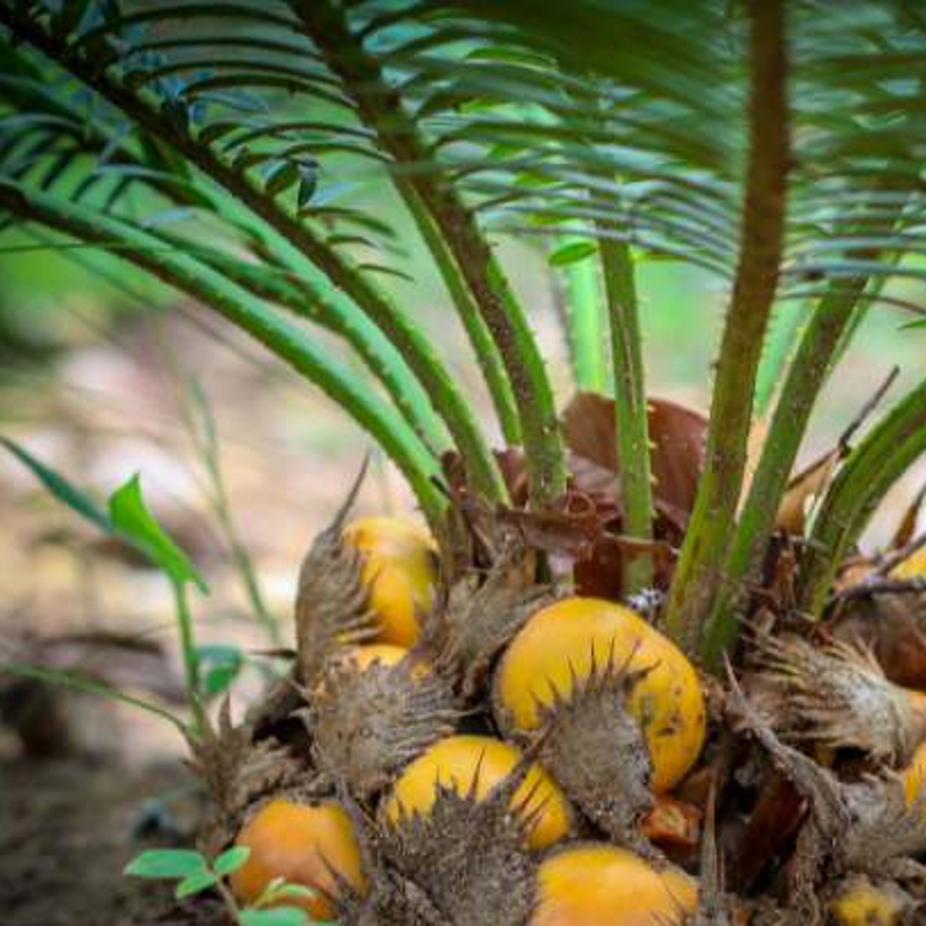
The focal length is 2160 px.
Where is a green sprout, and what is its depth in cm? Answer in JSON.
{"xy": [251, 915], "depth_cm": 39.8}
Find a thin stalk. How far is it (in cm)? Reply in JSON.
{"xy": [779, 453], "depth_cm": 43.7}
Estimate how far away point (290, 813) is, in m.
0.438
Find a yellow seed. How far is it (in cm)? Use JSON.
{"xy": [592, 649], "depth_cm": 42.7}
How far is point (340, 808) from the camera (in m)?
0.439
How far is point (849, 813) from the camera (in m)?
0.436
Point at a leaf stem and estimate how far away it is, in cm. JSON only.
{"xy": [631, 408], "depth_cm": 44.6}
